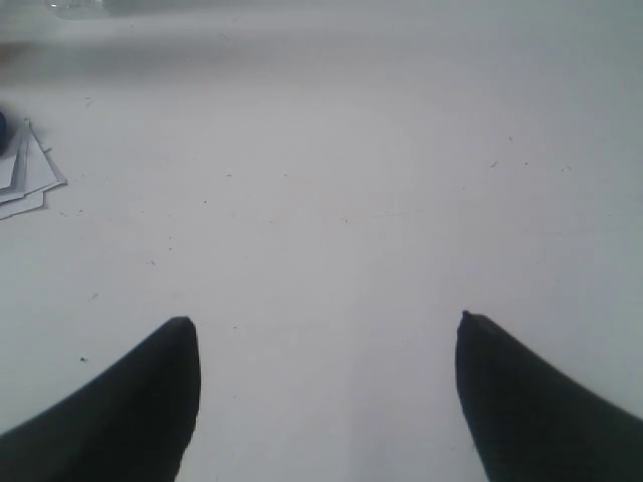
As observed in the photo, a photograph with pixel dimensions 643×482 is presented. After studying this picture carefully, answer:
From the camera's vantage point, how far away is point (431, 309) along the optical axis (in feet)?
0.923

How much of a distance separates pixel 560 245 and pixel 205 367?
0.222m

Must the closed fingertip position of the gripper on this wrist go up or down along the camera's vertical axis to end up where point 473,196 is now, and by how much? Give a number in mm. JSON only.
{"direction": "up", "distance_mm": 48}

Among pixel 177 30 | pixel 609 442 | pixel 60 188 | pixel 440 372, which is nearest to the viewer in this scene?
pixel 609 442

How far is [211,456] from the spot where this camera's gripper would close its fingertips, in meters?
0.147

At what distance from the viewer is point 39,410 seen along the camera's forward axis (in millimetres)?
250

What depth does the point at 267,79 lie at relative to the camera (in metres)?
0.470

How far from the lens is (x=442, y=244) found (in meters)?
0.314

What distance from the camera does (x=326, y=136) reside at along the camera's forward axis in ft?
1.313

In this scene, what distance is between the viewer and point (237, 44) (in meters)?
0.527

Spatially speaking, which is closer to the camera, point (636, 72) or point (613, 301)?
point (613, 301)

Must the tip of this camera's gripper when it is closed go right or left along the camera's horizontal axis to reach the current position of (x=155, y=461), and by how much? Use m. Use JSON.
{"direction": "left", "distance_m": 0.032}

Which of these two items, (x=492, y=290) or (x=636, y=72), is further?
(x=636, y=72)

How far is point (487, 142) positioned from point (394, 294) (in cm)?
16.8

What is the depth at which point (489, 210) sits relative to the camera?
1.091 feet

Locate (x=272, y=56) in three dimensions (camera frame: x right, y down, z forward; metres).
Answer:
(-0.048, -0.165, 0.504)

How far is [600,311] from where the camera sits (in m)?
0.274

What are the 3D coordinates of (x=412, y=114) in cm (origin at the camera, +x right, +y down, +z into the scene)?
(7.8, -8.8, 41.9)

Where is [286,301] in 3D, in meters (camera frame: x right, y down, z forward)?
(-0.019, 0.049, 0.290)

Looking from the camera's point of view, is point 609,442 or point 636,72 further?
point 636,72

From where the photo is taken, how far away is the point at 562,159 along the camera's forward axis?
36.6 cm

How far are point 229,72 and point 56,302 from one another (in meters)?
0.275

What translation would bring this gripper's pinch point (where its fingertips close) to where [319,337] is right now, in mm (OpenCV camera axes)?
(-1, 34, 153)

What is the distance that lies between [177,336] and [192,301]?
196 mm

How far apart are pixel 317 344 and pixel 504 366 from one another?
0.611ft

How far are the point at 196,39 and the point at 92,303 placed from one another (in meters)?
0.343

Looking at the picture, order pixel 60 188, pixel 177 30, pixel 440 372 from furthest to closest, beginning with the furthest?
pixel 177 30, pixel 60 188, pixel 440 372
